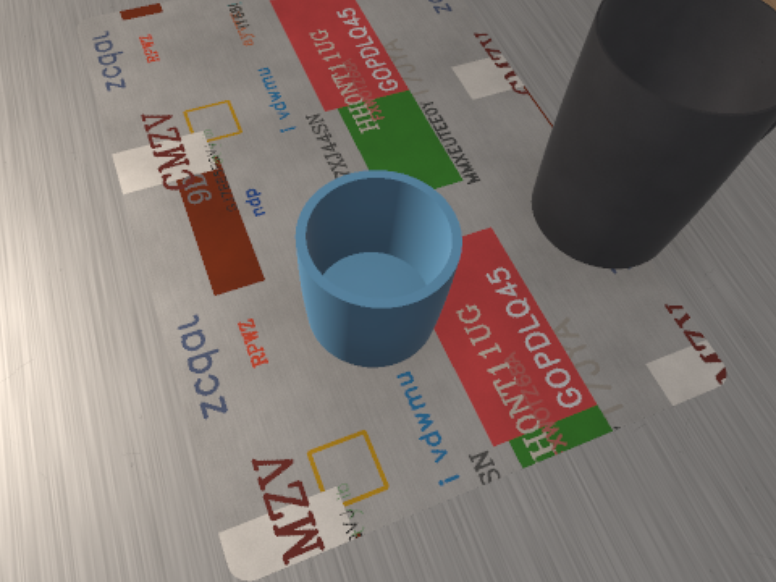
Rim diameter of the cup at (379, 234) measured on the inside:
66 millimeters
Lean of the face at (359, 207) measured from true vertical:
1°
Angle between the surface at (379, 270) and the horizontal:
0°
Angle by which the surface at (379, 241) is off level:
87°
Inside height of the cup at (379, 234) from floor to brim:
61 millimeters
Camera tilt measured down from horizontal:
60°
